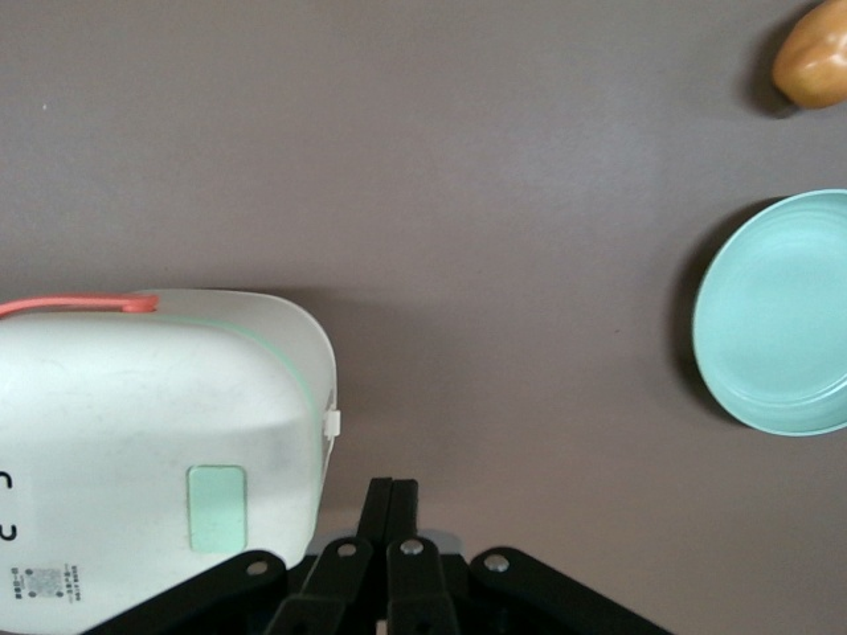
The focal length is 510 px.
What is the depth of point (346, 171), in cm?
38.5
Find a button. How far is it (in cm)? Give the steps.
Pixel: (216, 509)
Opposite edges: (187, 510), (246, 510)
Apparent span = 246 - 187 = 59 px
True span ≈ 2.7 cm
Depth = focal length * true span / apparent span = 510 * 2.7 / 59 = 23.3 cm
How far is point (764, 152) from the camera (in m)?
0.398
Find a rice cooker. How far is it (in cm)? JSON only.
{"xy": [144, 438], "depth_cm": 22.4}
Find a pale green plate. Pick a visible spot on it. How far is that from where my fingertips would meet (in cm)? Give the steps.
Where the fingertips would meet: pixel (397, 493), depth ≈ 15.5 cm
Pale green plate: pixel (782, 314), depth ≈ 41.6 cm
Ahead = object depth - fingertip depth = 41.6 - 15.5 = 26.1 cm
Right of the fingertips ≈ 30.0 cm
Down from the fingertips ≈ -5.7 cm
Distance = sqrt(ahead^2 + right^2 + down^2) = sqrt(26.1^2 + 30.0^2 + (-5.7)^2) = 40.2 cm
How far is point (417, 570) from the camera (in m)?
0.100
